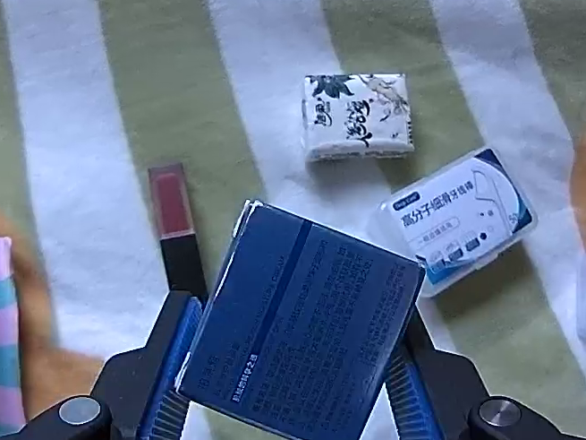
> If the robot turned its wrist camera as little as possible so that the red lipstick ended up dead centre, would it turn left or right?
left
> If the picture were rotated 270 degrees clockwise, would the tissue pack appear above or below the red lipstick?
above
> After turning the picture upside down, would the tissue pack end up nearer the bottom edge than the red lipstick?
yes
> Zoomed in at the top of this image and scrolling down, which of the tissue pack or the red lipstick comes into view first?
the tissue pack
